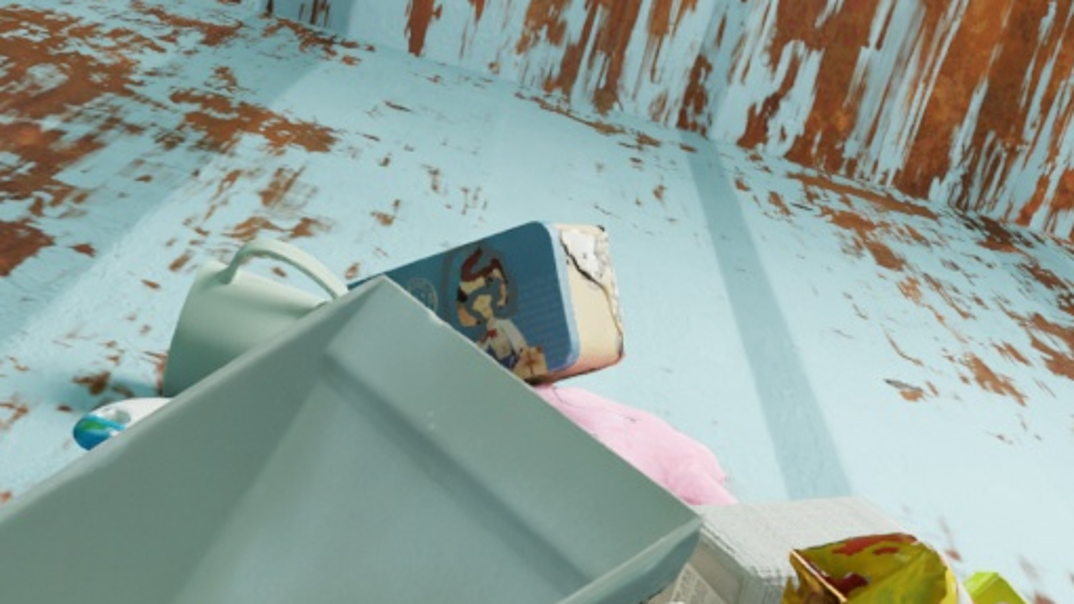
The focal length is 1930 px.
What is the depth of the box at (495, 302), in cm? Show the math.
Edge pixels: (383, 275), (614, 275)
Physical size ≈ 13.4 cm
Size in the image = 614 - 383 = 231 px
Depth = focal length × physical size / size in the image = 1930 × 13.4 / 231 = 112.0 cm
